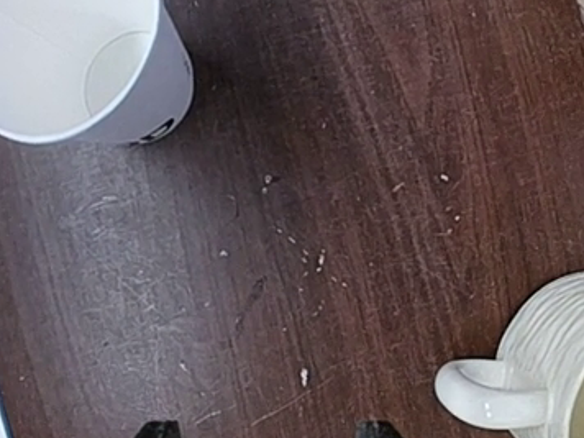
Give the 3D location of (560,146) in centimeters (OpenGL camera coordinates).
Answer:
(14.4, 3.5, -27.4)

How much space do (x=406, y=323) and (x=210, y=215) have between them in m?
0.12

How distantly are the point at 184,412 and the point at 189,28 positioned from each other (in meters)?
0.21

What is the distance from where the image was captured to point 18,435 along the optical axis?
29.3cm

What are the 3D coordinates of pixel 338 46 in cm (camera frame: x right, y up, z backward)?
(2.5, 8.9, -28.1)

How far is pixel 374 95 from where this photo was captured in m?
0.28

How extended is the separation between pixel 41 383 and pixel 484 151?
0.28 meters

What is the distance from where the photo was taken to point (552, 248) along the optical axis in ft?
0.90

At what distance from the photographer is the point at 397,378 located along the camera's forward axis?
280mm

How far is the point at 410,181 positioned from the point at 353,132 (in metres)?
0.04

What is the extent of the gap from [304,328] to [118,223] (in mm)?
112

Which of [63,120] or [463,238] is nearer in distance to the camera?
[63,120]

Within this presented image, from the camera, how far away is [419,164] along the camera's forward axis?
0.28 m

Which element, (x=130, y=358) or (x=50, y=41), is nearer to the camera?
(x=50, y=41)

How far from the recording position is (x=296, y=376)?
283mm

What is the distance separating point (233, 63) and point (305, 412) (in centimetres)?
18.8

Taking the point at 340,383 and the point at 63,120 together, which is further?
the point at 340,383

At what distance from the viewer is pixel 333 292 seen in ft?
0.92

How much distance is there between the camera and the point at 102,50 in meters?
0.28

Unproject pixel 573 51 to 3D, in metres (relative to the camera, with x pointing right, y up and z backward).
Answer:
(0.158, 0.088, -0.273)

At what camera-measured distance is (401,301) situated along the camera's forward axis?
28.0 centimetres
